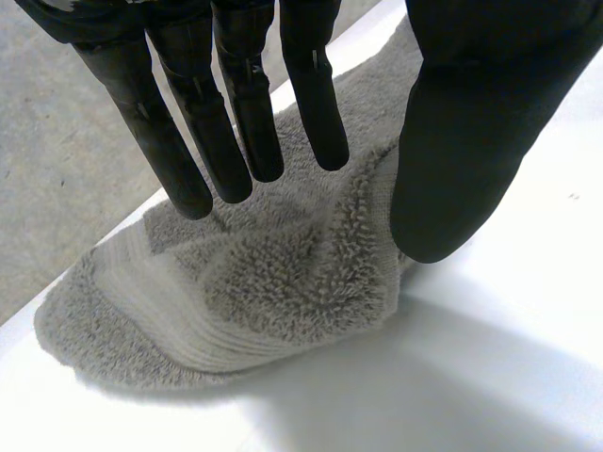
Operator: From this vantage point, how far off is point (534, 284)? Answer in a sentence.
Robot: Point (534, 284) lies at roughly 0.226 meters from the camera.
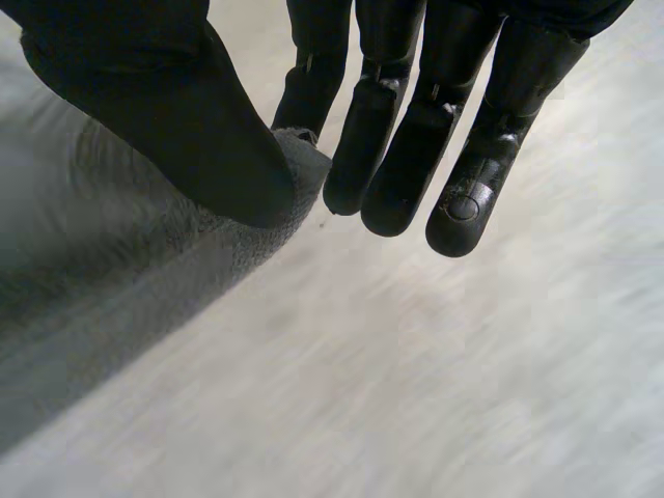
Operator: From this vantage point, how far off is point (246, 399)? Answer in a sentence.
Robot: Point (246, 399) lies at roughly 0.378 meters from the camera.
